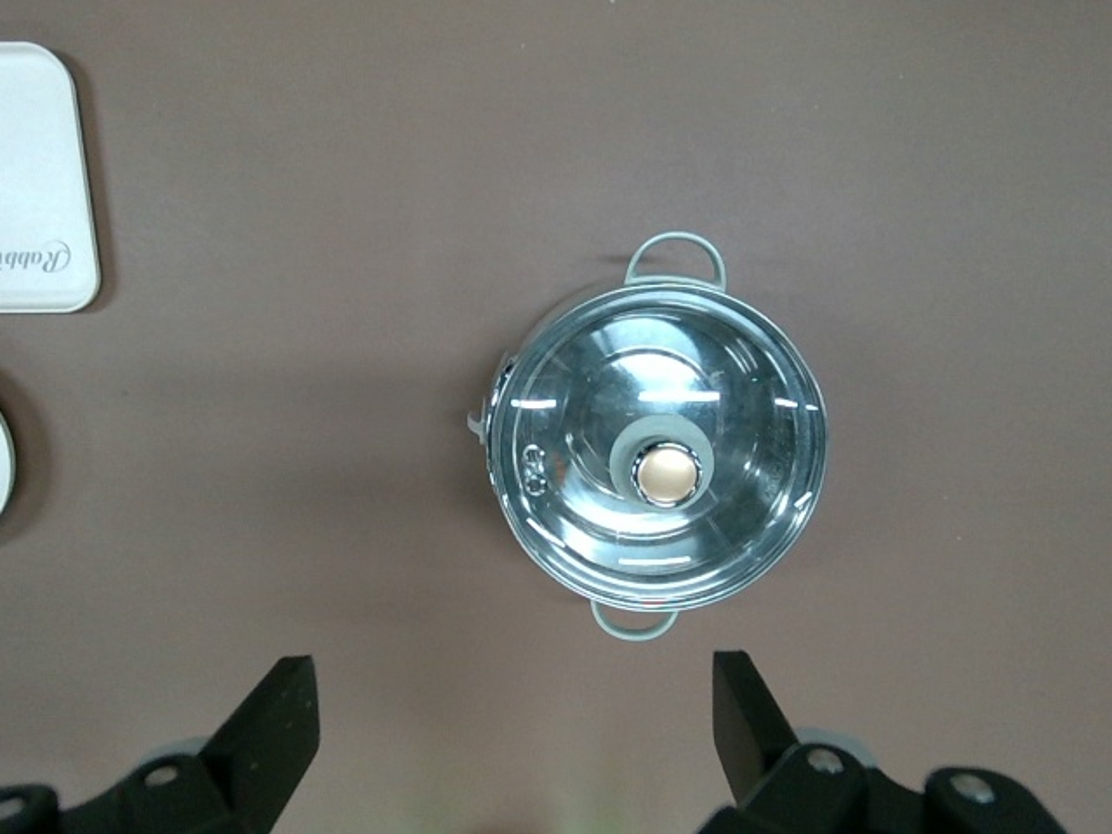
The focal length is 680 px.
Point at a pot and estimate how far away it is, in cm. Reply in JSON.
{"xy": [657, 461], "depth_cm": 43.3}
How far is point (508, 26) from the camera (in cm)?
55.5
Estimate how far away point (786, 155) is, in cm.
57.0
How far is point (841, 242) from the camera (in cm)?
58.1
